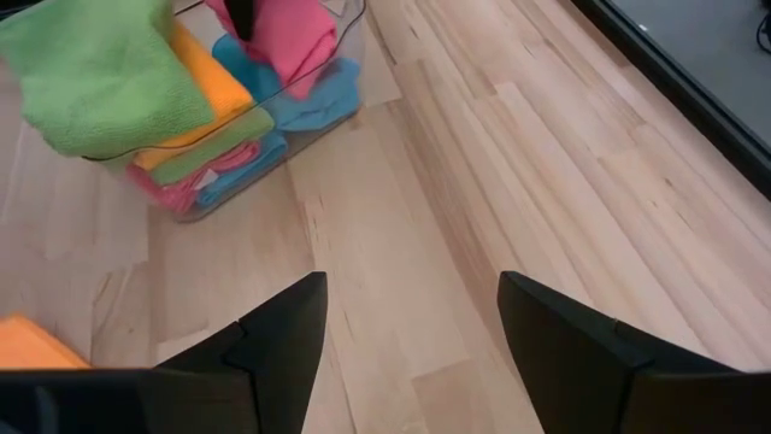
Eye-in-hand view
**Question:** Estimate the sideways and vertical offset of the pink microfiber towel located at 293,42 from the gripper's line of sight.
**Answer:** About 3.4 inches to the left and 3.1 inches up.

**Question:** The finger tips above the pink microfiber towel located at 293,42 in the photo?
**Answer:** No.

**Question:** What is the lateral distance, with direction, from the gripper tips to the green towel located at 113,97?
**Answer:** Approximately 7.4 inches to the left.

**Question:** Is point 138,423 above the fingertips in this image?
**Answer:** No.

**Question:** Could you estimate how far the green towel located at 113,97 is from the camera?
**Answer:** I'd estimate 10.1 inches.

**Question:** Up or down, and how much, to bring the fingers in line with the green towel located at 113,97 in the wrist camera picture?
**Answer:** 1.6 inches up in the wrist view.

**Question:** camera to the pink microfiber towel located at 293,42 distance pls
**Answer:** 13.2 inches from the camera.

